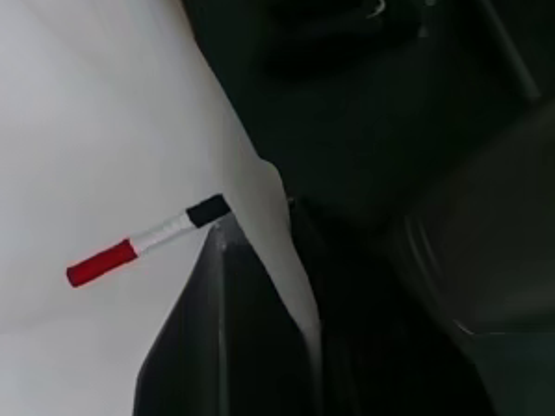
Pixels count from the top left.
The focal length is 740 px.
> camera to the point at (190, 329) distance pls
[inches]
2.7 inches
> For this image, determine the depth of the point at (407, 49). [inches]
34.7 inches
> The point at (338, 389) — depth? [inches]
2.6 inches
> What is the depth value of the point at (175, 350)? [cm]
6.9 centimetres
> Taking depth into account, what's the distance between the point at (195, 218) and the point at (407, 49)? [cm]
81.2 centimetres
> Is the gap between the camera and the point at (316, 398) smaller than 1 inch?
nope
